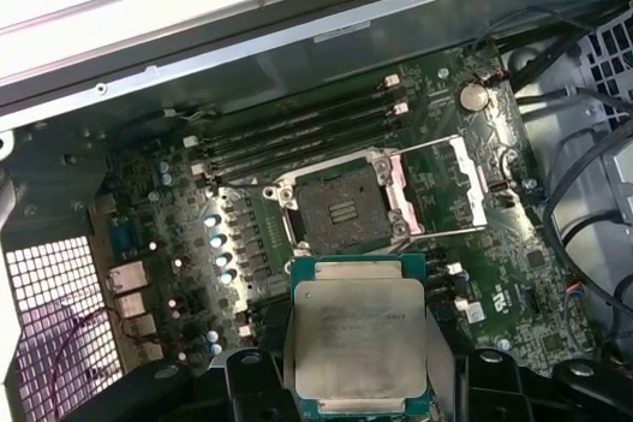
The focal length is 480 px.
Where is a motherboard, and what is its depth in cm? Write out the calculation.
Location: (404, 158)
Edges: (116, 304), (540, 201)
Span in pixels = √((540 - 116)² + (304 - 201)²) = 436 px
Real span ≈ 29.9 cm
Depth = focal length × real span / span in pixels = 480 × 29.9 / 436 = 32.9 cm
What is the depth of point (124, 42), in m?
0.379
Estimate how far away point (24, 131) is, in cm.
22.0
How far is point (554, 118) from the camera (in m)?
0.358
